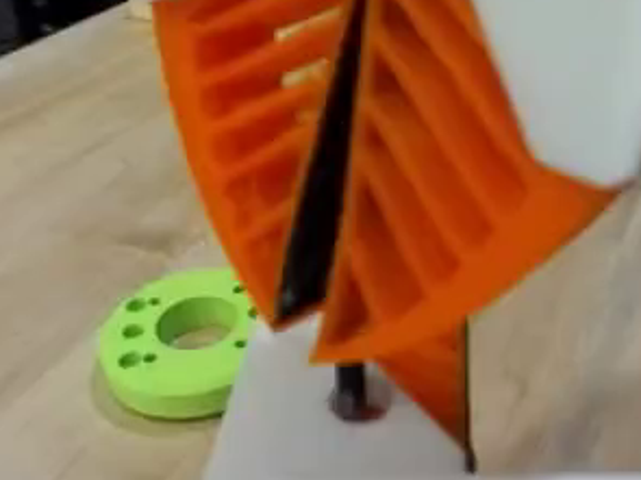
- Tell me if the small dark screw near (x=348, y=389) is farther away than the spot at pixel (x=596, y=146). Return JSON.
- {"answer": true}
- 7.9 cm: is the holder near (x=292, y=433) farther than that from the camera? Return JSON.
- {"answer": true}
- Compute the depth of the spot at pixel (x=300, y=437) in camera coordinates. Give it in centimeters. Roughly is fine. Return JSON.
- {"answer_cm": 13}
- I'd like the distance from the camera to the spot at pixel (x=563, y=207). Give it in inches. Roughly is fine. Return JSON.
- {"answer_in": 4}
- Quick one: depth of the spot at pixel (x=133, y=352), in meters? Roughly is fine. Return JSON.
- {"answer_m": 0.38}
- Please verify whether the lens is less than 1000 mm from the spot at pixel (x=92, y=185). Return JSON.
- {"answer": true}
